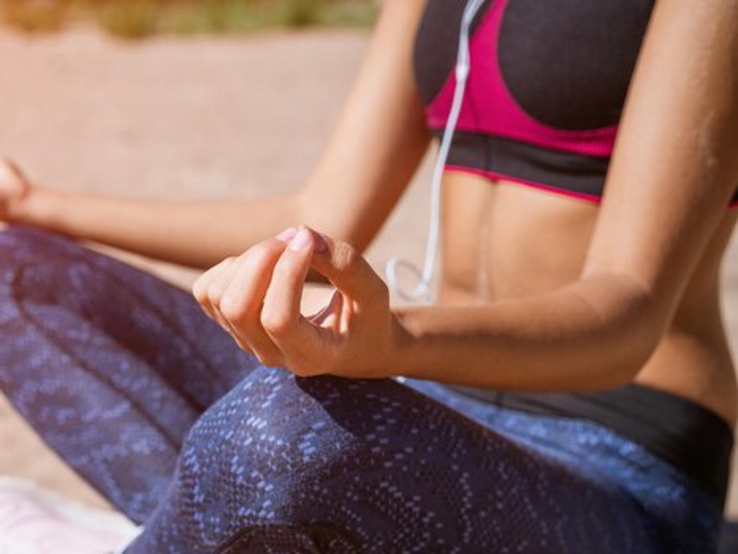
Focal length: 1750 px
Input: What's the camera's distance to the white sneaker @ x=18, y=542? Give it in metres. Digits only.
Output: 1.55
